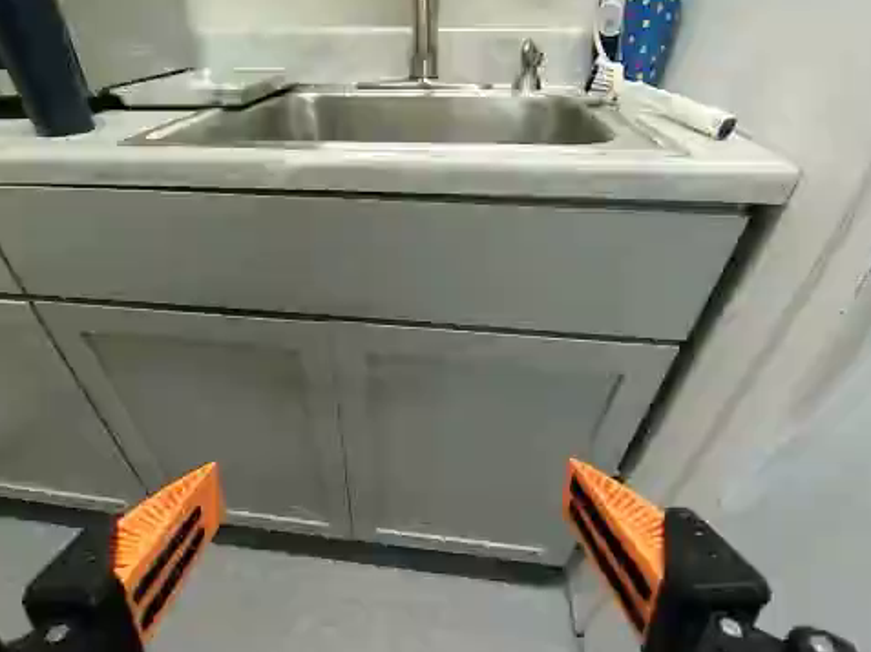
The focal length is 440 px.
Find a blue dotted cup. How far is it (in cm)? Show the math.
Position in the image: (654, 8)
Edges: (622, 28), (673, 38)
Size in the image = sqrt((673 - 622)**2 + (38 - 28)**2) = 52 px
Actual size ~ 8.1 cm
Distance = focal length * actual size / size in the image = 440 * 8.1 / 52 = 68.5 cm
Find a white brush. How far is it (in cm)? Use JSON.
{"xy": [714, 123], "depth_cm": 48.6}
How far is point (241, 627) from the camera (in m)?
0.886
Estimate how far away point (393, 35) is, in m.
0.869
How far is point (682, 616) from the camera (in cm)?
11.1
